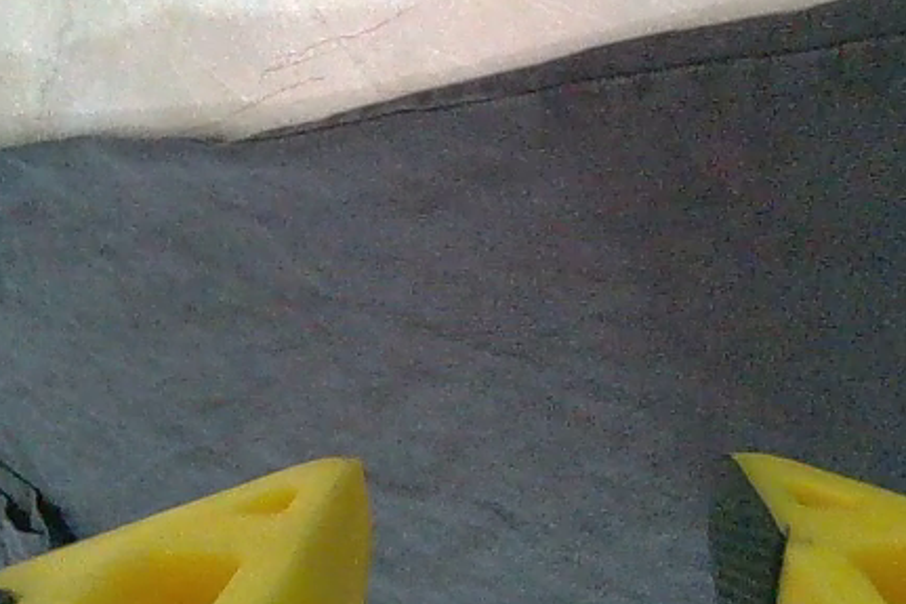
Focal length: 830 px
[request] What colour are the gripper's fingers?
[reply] Bright yellow.
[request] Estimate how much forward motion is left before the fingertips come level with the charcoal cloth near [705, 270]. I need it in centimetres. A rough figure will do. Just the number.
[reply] 9
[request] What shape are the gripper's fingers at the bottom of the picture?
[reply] They are wedge-shaped, tapering towards their tips and with hollow openings in them.
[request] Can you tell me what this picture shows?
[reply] Two yellow gripper fingers reach in from the bottom over a dark grey cloth, with a pale, whitish surface along the top left.
